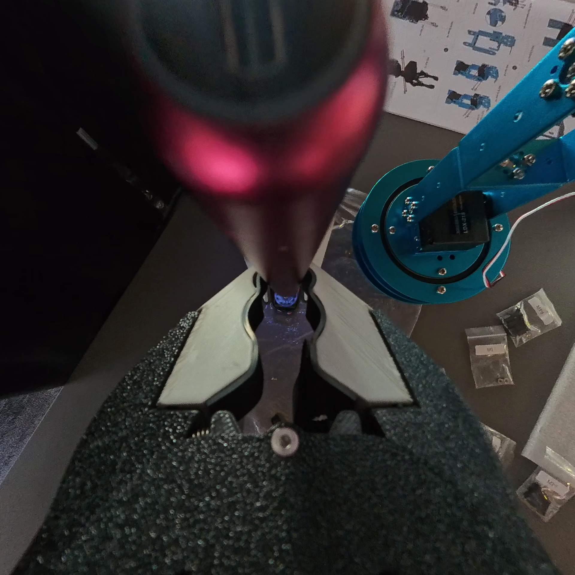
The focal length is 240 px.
[request] Between pixel [390, 201] and the red pen-shaped screwdriver at [267, 155], what's closest to the camera? Answer in JSON.
[reply] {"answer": "red pen-shaped screwdriver at [267, 155]"}
[request] what depth is the printed sheet at [451, 62] at
(Unit: millimetres) Answer in JSON.
[reply] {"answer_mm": 295}
[request] At what distance from the camera does pixel [421, 72] appear in millimetres? Answer in JSON.
[reply] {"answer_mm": 294}
[request] Is pixel [22, 406] nearer to the point the photo was taken from than pixel [382, 161]? Answer in JSON.
[reply] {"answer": false}
[request] Pixel [418, 152] or pixel [422, 368], farther from camera? Answer in JSON.
[reply] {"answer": "pixel [418, 152]"}
[request] 30 mm — is pixel [327, 410] closer than that to the camera? Answer in JSON.
[reply] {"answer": false}
